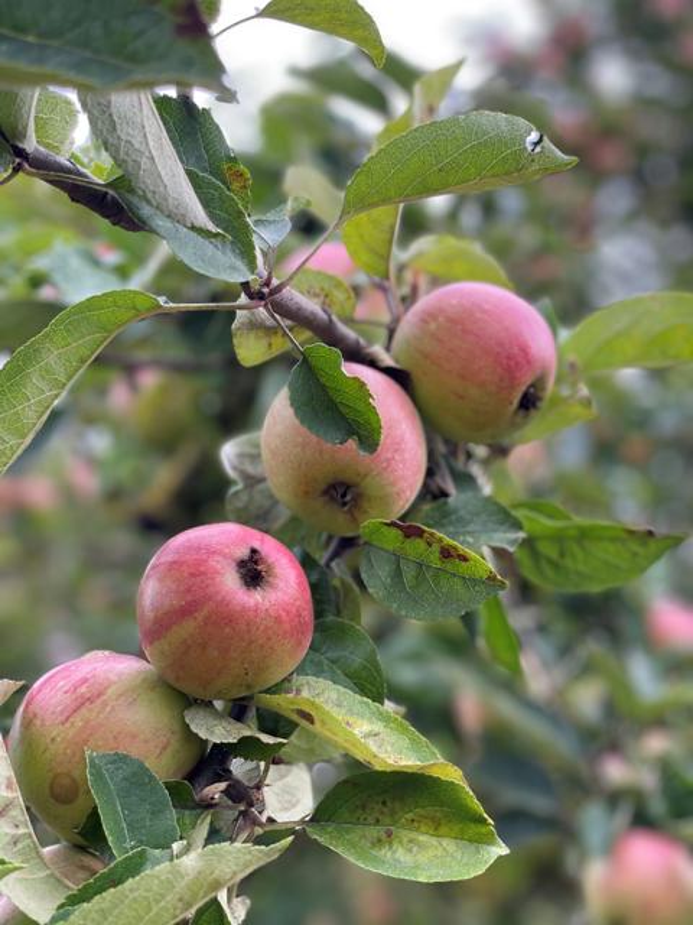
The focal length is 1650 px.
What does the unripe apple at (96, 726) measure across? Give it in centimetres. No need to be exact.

approx. 7 cm

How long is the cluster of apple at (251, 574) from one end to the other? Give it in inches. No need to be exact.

approx. 10 in

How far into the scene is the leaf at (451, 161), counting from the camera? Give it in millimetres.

approx. 615 mm

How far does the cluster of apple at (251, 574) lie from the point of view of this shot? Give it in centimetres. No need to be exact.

approx. 61 cm

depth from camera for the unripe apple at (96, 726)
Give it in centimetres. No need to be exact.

approx. 61 cm

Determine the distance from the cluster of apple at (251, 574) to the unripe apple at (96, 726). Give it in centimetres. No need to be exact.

approx. 8 cm

